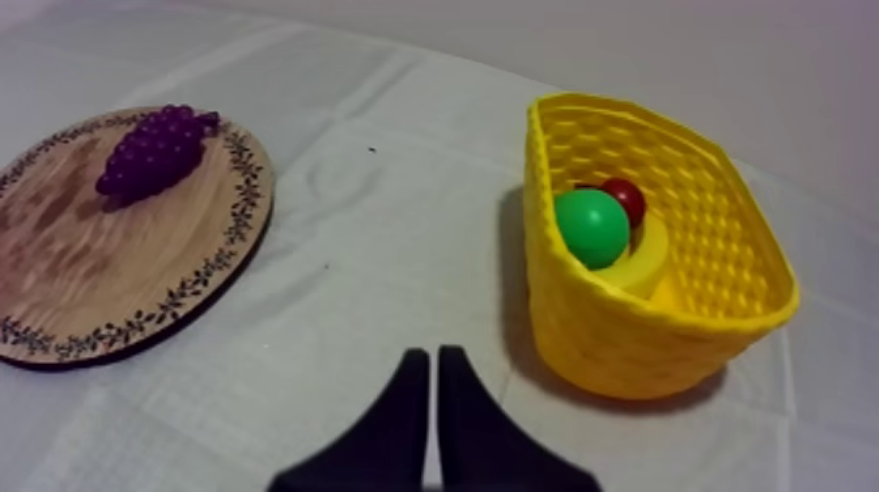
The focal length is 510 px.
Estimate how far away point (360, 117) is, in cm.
50.0
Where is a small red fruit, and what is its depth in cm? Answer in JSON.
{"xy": [624, 196], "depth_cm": 40.3}
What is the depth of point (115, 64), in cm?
52.1
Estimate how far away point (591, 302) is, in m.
0.25
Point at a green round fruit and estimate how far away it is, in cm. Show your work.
Position in the image: (591, 227)
Edge pixels: (578, 188), (610, 264)
Size in the image = √((610 − 578)² + (264 − 188)²) = 82 px
Physical size ≈ 6.2 cm
Depth = focal length × physical size ÷ size in the image = 510 × 6.2 ÷ 82 = 38.6 cm
